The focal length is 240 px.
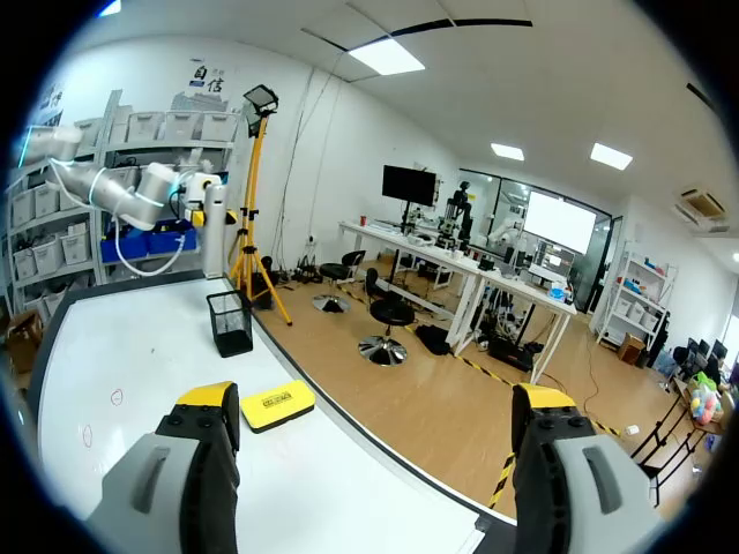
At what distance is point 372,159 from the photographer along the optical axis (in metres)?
3.276

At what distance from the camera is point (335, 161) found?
111.10 inches

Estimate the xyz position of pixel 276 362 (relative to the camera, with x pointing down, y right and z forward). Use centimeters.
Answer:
(14.9, -18.4, 40.9)

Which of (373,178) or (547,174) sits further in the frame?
(547,174)

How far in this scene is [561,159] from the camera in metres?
2.870

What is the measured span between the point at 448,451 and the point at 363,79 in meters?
3.829

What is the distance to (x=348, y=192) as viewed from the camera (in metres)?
3.167

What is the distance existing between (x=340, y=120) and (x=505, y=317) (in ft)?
10.405

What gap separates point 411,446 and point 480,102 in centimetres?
366.6

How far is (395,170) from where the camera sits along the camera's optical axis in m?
2.409

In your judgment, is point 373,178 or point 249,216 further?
point 373,178

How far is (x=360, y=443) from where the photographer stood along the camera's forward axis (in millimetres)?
289

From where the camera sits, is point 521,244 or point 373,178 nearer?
point 521,244

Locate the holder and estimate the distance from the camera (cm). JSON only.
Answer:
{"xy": [229, 323], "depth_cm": 37.4}

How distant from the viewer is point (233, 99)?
1.492 m

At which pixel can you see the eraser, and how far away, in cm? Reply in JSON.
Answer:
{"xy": [277, 406], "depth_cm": 28.8}

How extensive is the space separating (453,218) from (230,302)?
3291 mm

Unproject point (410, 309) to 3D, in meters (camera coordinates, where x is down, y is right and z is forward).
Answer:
(0.192, 0.245, 1.699)

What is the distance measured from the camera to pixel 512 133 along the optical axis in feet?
9.400
